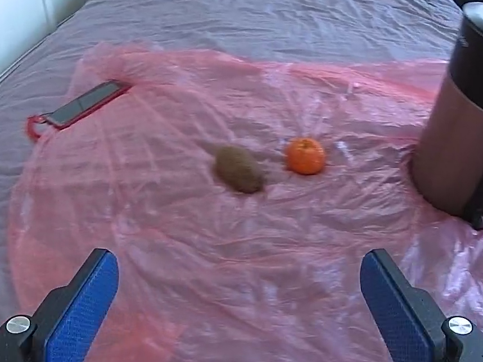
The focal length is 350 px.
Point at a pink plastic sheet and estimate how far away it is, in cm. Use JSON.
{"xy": [245, 286], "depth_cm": 30.3}
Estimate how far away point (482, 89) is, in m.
0.272
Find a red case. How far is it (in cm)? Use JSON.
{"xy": [82, 109], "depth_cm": 56.0}
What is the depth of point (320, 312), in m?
0.280
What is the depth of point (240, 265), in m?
0.322
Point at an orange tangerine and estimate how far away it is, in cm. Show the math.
Location: (306, 155)
Endpoints: (284, 156), (326, 156)
Size in the image = 326 - 284 = 42 px
Actual size ≈ 5.1 cm
Distance from the camera = focal length * actual size / size in the image = 350 * 5.1 / 42 = 42.5 cm
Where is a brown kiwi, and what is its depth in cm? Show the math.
Location: (238, 170)
Endpoints: (218, 150), (259, 191)
Size in the image = sqrt((259 - 218)^2 + (191 - 150)^2) = 58 px
Actual size ≈ 7.2 cm
Distance from the camera = focal length * actual size / size in the image = 350 * 7.2 / 58 = 43.4 cm
